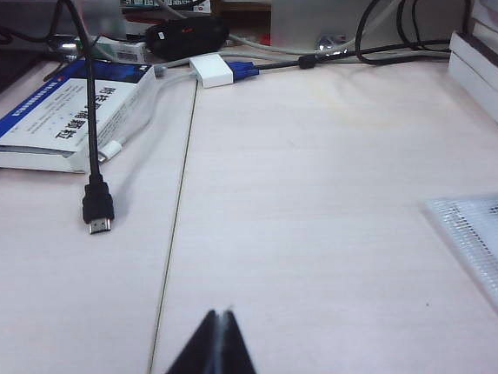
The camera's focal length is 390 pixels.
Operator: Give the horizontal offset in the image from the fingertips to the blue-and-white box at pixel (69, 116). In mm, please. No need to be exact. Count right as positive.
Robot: -163
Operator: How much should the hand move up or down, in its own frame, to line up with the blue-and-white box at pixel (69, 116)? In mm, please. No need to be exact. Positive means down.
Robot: 55
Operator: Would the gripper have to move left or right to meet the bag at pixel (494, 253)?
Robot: right
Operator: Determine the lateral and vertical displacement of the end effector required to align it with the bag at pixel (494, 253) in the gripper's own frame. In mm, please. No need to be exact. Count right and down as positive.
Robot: 167, 102
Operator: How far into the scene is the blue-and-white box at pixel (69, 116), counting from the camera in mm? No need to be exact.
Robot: 357
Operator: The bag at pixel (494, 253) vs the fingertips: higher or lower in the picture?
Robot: higher
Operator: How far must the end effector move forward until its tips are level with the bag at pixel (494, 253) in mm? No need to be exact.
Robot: 142
